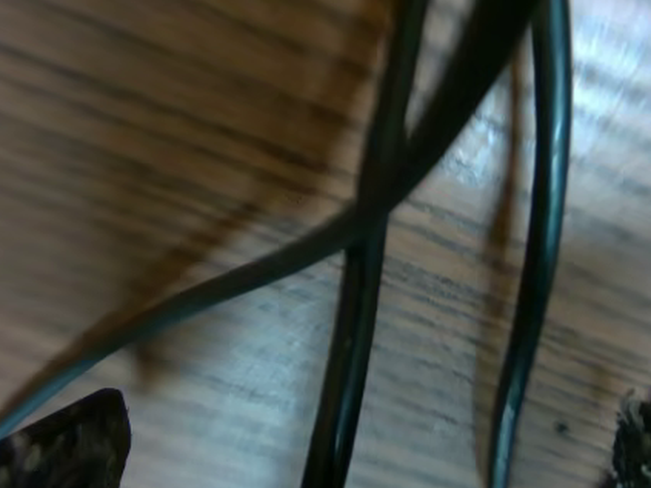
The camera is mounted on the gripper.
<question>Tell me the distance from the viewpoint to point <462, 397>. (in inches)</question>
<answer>Approx. 3.9 in.</answer>
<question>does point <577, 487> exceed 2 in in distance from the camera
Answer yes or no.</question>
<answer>Yes.</answer>
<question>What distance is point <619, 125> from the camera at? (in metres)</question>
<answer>Approx. 0.077 m.</answer>
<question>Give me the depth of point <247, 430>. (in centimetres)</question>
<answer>Approx. 10.8 cm.</answer>
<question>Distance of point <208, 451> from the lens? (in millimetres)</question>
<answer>Approx. 111 mm.</answer>
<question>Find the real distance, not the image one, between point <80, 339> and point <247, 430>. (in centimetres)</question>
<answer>Approx. 3.8 cm.</answer>
